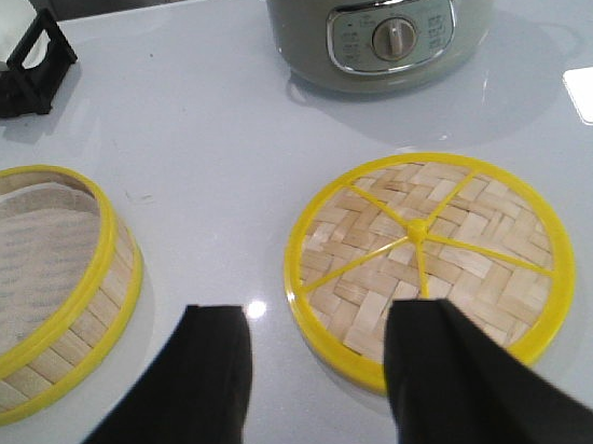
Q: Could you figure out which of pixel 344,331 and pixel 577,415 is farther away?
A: Pixel 344,331 is deeper.
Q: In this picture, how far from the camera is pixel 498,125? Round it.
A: Around 51 centimetres.
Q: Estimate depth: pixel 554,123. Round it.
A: That's 50 centimetres.
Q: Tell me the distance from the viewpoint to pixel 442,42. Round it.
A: I'd say 50 centimetres.
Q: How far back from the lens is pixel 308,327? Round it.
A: About 40 centimetres.
